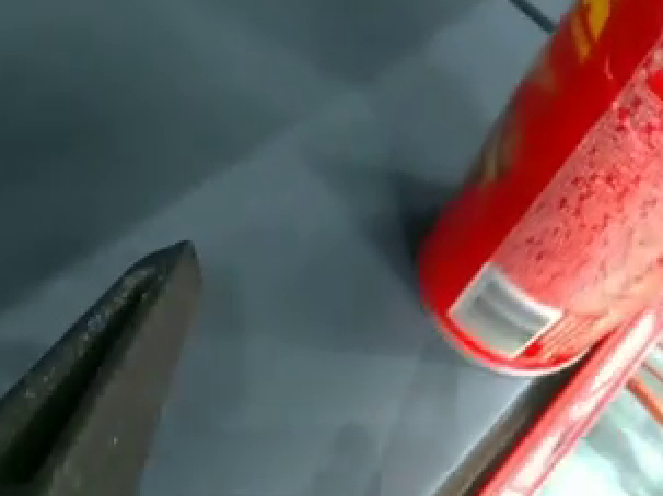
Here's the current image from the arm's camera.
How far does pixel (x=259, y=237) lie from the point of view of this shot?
approximately 231 mm
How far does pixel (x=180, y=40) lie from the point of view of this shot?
approximately 267 mm
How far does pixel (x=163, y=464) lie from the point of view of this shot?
approximately 190 mm
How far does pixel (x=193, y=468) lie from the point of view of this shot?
approximately 190 mm
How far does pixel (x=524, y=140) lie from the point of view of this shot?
approximately 164 mm
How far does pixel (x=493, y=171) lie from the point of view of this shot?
approximately 181 mm
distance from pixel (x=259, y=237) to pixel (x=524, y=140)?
approximately 97 mm
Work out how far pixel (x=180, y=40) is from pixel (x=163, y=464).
approximately 151 mm
